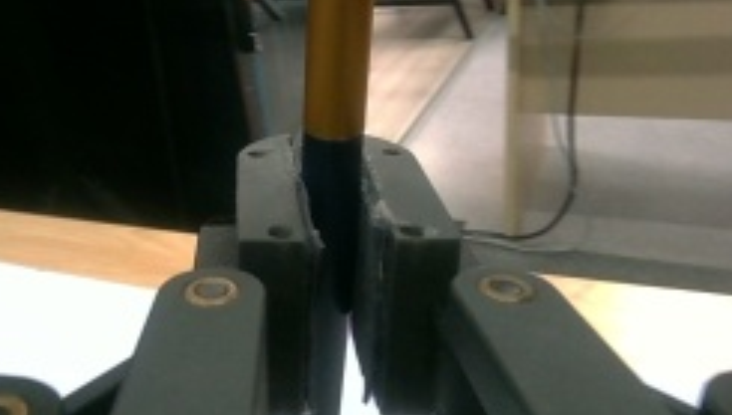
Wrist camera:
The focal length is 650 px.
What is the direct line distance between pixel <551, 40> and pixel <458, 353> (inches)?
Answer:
56.3 in.
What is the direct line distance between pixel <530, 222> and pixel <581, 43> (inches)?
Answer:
21.1 in.
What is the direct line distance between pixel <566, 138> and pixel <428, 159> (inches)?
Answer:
25.8 in.
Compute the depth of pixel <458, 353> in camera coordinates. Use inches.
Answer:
3.0 in.
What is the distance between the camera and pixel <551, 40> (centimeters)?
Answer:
141.1 cm.
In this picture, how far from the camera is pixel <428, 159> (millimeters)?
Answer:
2105 mm.
